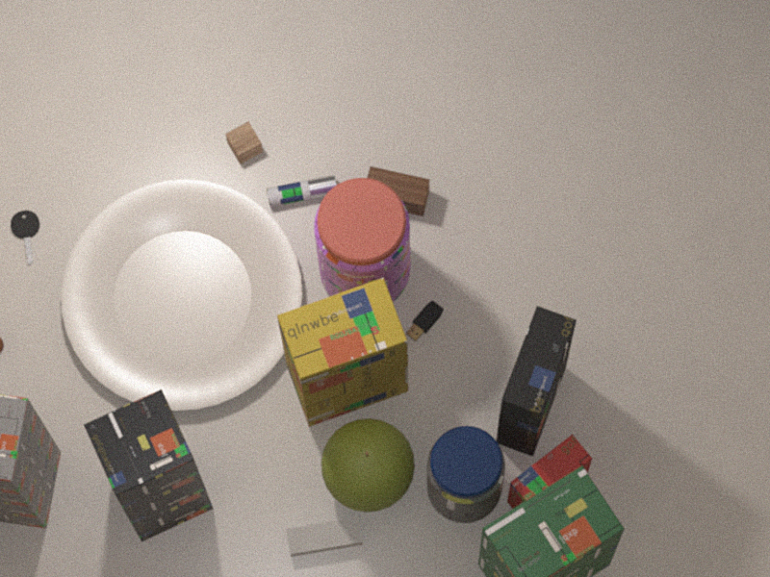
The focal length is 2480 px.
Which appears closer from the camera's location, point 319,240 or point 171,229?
point 319,240

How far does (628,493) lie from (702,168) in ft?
1.05

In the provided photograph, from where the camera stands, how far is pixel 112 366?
7.424ft

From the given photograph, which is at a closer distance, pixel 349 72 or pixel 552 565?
pixel 552 565

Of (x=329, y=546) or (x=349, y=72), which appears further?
(x=349, y=72)

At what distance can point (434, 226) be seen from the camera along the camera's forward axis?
7.580ft

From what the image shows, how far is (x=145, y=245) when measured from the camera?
2.30m

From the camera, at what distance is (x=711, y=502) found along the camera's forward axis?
2.23 metres

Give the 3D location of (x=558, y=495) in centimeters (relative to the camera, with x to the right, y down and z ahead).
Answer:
(14.5, 17.3, 206.3)

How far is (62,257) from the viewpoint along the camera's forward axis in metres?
2.31

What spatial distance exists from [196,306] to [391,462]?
0.25 metres

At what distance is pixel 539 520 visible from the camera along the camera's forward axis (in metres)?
2.06

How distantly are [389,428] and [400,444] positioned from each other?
0.02 meters

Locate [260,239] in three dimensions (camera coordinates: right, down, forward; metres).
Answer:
(-0.116, -0.045, 2.297)

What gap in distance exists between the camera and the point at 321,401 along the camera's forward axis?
2.19 metres

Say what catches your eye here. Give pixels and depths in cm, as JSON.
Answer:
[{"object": "box", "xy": [149, 465], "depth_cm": 204.2}, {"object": "battery", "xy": [300, 190], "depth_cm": 230.3}]

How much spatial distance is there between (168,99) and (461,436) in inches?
18.17

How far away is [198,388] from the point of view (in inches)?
88.81
